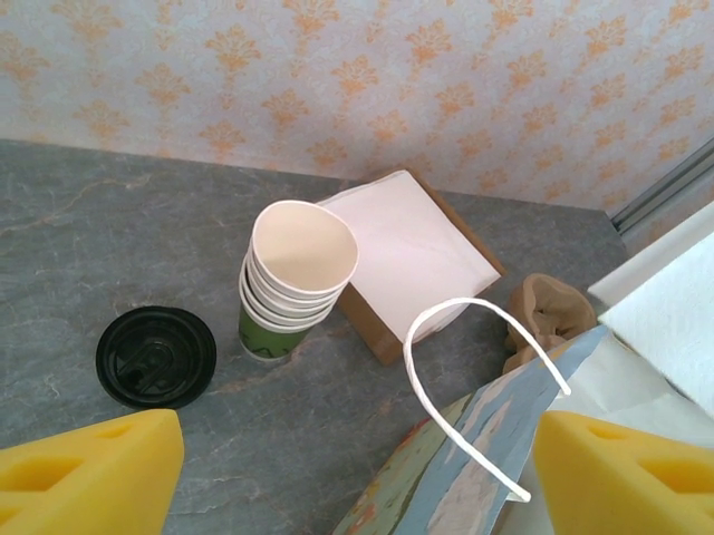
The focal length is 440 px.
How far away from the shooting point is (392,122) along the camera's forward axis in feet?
1.958

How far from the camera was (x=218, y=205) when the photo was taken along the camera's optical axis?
1.826 ft

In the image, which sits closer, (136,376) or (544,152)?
(136,376)

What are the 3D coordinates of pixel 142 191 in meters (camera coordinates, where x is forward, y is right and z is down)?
(0.530, -0.254, -0.094)

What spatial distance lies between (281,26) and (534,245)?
1.671 feet

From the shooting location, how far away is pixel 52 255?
0.451 meters

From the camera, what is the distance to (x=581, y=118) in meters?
0.645

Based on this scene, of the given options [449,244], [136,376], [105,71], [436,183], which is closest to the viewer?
[136,376]

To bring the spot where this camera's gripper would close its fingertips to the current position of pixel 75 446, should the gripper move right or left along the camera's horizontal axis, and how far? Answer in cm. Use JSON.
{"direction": "left", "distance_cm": 4.7}

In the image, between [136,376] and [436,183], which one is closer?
[136,376]

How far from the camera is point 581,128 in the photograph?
0.661 meters

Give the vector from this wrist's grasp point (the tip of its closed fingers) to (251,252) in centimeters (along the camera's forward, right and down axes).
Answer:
(24.1, -7.7, -4.7)

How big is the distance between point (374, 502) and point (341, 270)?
194 mm

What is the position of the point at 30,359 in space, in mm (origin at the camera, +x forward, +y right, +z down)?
(393, -290, 82)

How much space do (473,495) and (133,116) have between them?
54.0 cm

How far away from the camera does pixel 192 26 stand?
45.2cm

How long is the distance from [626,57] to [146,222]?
0.639m

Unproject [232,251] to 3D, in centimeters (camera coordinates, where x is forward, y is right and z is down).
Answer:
(52.6, -14.3, -2.1)

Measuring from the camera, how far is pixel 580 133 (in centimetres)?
67.0

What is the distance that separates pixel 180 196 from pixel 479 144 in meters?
0.431

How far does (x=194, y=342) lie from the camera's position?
394 mm

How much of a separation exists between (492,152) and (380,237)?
26.2cm

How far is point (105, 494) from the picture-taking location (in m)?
0.067

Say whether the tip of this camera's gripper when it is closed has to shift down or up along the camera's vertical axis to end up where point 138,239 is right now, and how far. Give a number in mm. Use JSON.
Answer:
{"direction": "up", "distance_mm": 68}

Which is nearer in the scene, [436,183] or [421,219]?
[421,219]

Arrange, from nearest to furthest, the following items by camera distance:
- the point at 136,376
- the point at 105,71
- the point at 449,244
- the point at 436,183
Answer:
the point at 136,376
the point at 105,71
the point at 449,244
the point at 436,183

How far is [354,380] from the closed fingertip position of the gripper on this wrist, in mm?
403
